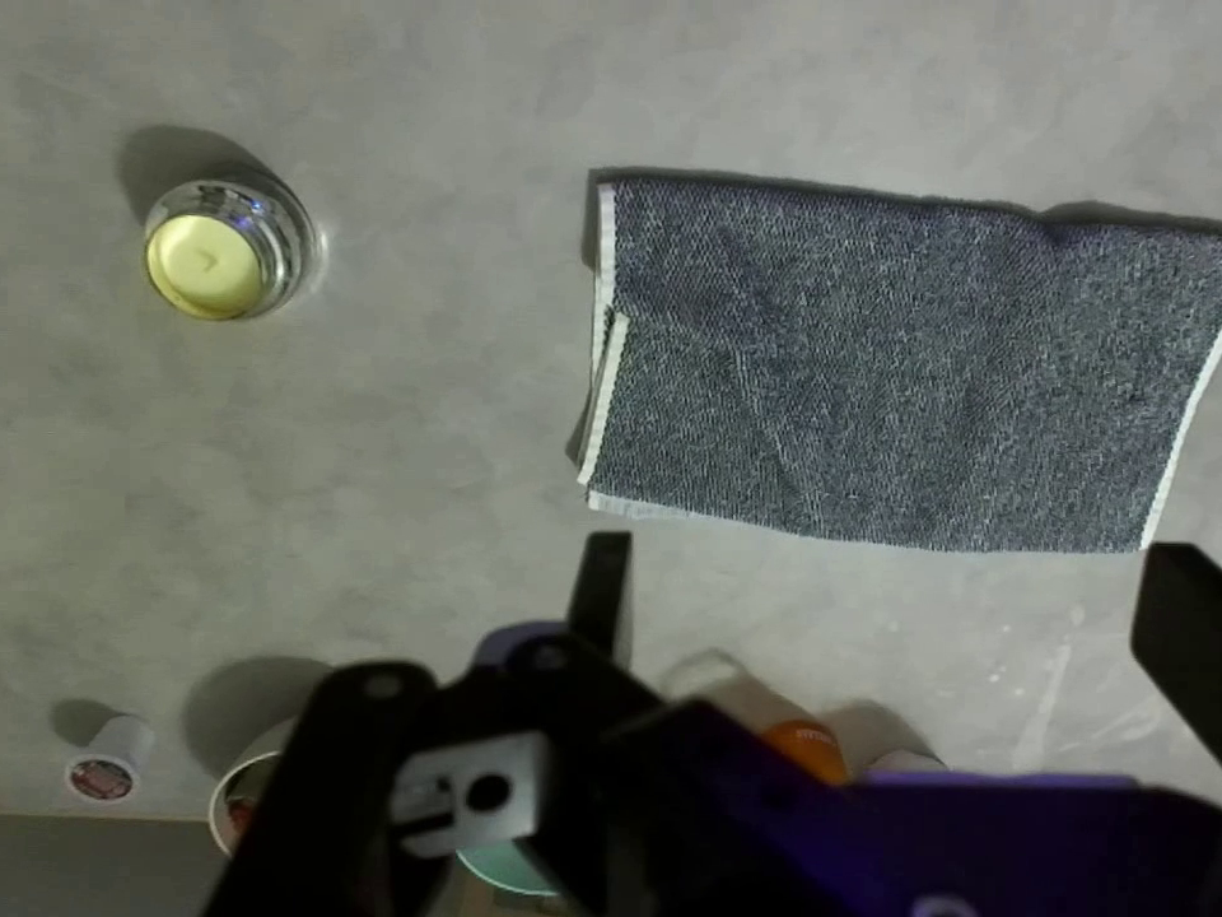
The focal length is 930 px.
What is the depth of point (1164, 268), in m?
0.587
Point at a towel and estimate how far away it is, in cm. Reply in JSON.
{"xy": [912, 383], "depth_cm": 61.0}
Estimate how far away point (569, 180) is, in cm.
53.6
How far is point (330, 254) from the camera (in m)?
0.541
